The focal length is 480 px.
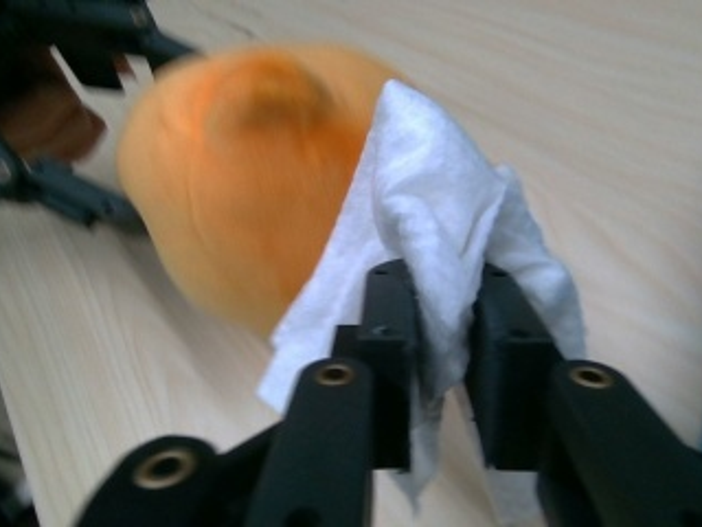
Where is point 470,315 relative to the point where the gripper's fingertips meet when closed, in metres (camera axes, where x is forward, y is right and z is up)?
(-0.025, 0.004, -0.003)

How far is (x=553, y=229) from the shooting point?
0.706 ft

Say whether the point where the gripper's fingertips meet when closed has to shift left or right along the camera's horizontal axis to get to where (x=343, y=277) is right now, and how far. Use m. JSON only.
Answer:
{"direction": "left", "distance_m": 0.019}

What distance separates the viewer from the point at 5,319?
0.28 m

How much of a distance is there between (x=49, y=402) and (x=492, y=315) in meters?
0.23

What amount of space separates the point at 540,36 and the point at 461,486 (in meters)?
0.29

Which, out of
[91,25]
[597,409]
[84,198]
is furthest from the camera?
[91,25]

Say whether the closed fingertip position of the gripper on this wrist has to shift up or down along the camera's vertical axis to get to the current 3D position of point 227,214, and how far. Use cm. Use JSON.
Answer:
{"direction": "up", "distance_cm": 2.1}

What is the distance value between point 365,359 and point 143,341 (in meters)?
0.20

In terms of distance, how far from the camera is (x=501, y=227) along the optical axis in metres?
0.11

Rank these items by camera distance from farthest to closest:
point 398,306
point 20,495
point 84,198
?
point 20,495
point 84,198
point 398,306

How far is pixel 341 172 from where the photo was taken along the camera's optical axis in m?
0.14

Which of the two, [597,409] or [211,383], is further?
[211,383]

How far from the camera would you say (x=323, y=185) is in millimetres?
139

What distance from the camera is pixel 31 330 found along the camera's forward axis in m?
0.27

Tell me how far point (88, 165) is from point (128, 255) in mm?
109

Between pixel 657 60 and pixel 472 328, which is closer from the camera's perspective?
pixel 472 328

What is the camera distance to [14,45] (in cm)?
19.4

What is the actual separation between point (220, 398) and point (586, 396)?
0.581ft

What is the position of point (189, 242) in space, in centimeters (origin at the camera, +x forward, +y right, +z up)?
(15.3, -5.0, 0.7)

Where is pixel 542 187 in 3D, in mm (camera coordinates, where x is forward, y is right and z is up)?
(232, 96, 38)

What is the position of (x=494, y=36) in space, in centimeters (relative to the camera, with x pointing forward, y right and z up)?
(32.2, 10.0, 15.7)

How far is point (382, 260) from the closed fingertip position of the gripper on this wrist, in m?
0.01

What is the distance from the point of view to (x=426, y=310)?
8.8cm

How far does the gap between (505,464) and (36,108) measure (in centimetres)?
23.5

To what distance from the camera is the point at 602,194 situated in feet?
0.72

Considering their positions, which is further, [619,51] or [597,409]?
[619,51]
